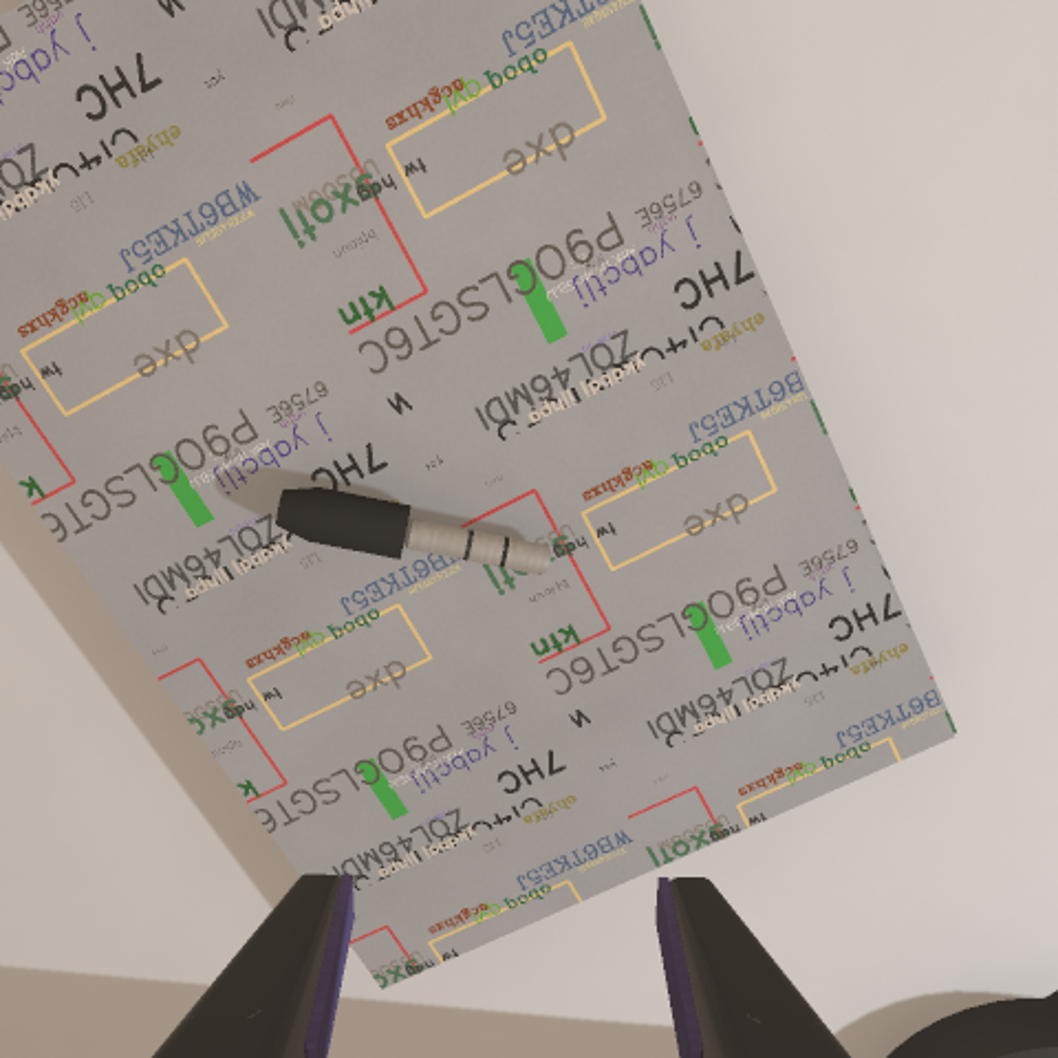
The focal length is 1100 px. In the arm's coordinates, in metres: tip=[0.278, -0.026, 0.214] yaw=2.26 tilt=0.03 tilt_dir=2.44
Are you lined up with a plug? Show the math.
Plug: pixel (393, 530)
Spot straight below the gripper: (489, 492)
Gap right in the picture ≈ -0.019 m
Gap up in the picture ≈ -0.004 m
Picture right, in the arm's axes = (cos(yaw), sin(yaw)) = (cos(2.26), sin(2.26)) = (-0.636, 0.772)
Picture up, in the arm's axes = (-sin(yaw), cos(yaw)) = (-0.772, -0.636)
Move = gap right × picture right + gap up × picture up = -0.019 × (-0.636, 0.772) + (-0.004) × (-0.772, -0.636) = (0.015, -0.012) m
New position = tip + move = (0.278, -0.026) + (0.015, -0.012) = (0.293, -0.038) m
Distance to move = √(0.015² + (-0.012)²) = 0.019 m
Lined up (within 0.02 m)? 0.019 < 0.02, so yes
